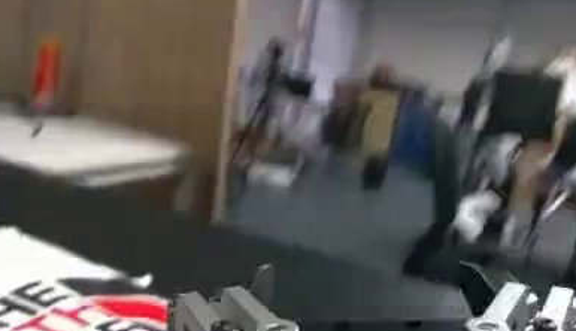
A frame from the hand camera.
(1) Which is farther from the spot the photo was taken from, the point at [375, 303] or the point at [117, 26]? Use a full sentence.
Solution: Between the point at [375, 303] and the point at [117, 26], the more distant from the lens is the point at [117, 26].
(2) Tell me: the point at [117, 155] or the point at [58, 88], which is nearer the camera? Use a full sentence.
Solution: Out of the point at [117, 155] and the point at [58, 88], closest to the camera is the point at [117, 155].
(3) Of the point at [539, 17] and the point at [132, 276], which sits deeper in the scene? Use a full sentence.
Solution: Comparing how far the point at [539, 17] and the point at [132, 276] are from the camera, the farther is the point at [539, 17].
(4) How far away from the viewer does the point at [205, 111] sit? Use a full sentence.
Solution: Relative to the camera, the point at [205, 111] sits at a depth of 1.65 m.
(5) Please estimate how far the point at [117, 155] lies from the point at [539, 17]. Use a full sentence.
Solution: The point at [539, 17] lies at a distance from the point at [117, 155] of about 6.84 m.
